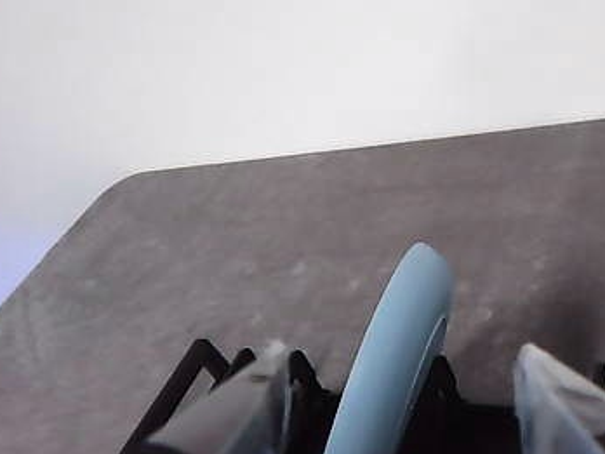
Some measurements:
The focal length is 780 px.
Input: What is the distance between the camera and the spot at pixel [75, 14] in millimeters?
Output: approx. 968 mm
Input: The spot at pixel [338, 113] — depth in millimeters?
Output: approx. 903 mm
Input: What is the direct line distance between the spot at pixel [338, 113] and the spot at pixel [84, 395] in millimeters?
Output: approx. 399 mm
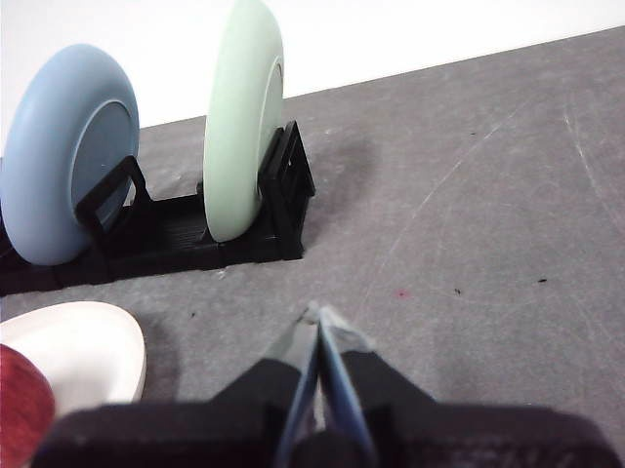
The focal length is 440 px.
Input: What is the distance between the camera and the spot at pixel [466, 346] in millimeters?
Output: approx. 259 mm
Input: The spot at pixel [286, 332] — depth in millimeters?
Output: approx. 109 mm
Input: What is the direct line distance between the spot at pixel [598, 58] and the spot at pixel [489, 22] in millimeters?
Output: approx. 174 mm
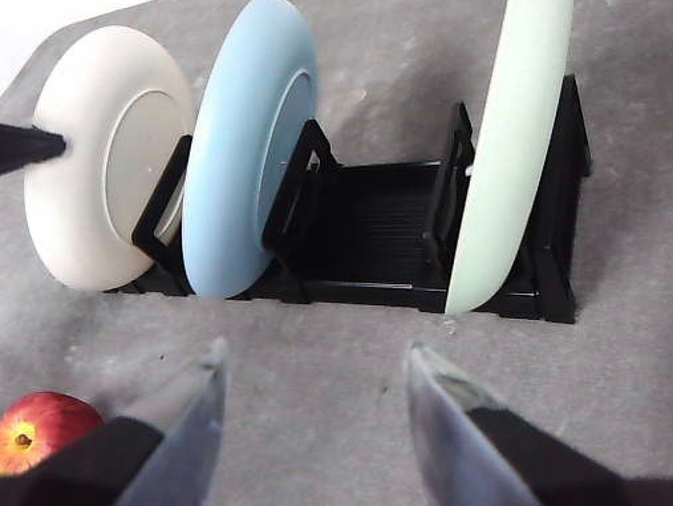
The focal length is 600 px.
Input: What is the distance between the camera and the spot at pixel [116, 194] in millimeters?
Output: approx. 430 mm
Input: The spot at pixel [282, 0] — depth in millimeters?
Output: approx. 347 mm
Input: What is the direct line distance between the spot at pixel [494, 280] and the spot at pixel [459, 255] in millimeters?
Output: approx. 31 mm
